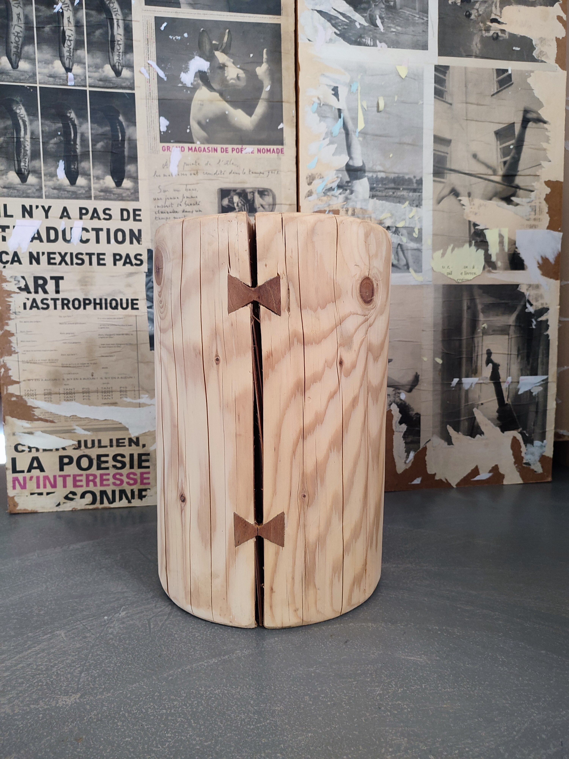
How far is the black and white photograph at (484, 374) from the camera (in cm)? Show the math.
Edges: (477, 284), (477, 435)
Actual span ≈ 31.0 cm
Span in the image = 435 - 284 = 151 px
Focal length ≈ 530 px
Distance = focal length × actual span / span in the image = 530 × 31.0 / 151 = 108.8 cm
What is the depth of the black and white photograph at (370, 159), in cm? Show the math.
Edges: (412, 67), (412, 283)
Actual span ≈ 41.2 cm
Span in the image = 283 - 67 = 216 px
Distance = focal length × actual span / span in the image = 530 × 41.2 / 216 = 101.1 cm
